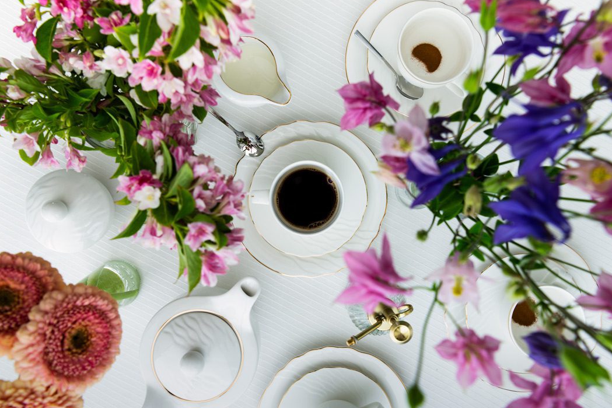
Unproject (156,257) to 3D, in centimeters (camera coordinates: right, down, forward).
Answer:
(-24, 8, 68)

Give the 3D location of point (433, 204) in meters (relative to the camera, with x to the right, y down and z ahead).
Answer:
(0.12, 0.00, 0.40)

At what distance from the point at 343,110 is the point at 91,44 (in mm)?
355

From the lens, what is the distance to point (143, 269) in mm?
678

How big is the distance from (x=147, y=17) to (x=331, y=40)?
378 mm

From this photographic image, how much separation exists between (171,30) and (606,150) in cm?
64

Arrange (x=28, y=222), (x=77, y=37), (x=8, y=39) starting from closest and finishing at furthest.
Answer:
1. (x=77, y=37)
2. (x=28, y=222)
3. (x=8, y=39)

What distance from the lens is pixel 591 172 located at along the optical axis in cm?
28

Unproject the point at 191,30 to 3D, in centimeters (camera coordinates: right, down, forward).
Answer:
(-8, -13, 32)

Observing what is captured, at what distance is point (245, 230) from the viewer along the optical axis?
2.09 ft

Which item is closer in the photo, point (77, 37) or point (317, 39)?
point (77, 37)

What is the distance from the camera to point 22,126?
45 centimetres

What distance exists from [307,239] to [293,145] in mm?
140

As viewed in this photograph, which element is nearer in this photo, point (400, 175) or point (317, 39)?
point (400, 175)

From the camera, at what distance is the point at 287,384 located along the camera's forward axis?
0.67 metres

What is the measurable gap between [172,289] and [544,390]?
53 centimetres

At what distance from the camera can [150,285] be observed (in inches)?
26.7

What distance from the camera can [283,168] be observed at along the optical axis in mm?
613

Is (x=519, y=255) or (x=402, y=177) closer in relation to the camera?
(x=402, y=177)

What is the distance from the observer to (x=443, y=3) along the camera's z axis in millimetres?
601

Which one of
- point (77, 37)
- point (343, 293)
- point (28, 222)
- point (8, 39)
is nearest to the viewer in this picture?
point (343, 293)

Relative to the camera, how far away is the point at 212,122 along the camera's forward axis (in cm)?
66

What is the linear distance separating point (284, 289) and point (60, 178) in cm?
35
